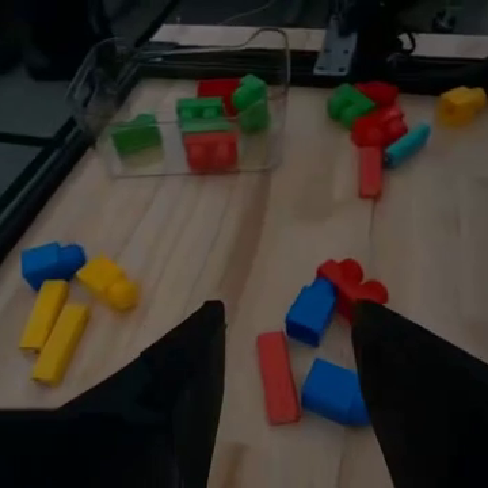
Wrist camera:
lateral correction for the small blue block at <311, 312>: 0.04 m to the right.
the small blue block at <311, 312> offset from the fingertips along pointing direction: 0.24 m.
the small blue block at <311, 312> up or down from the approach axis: Down.
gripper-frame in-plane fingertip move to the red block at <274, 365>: 0.01 m to the right, 0.16 m down.
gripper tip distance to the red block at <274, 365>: 0.27 m.
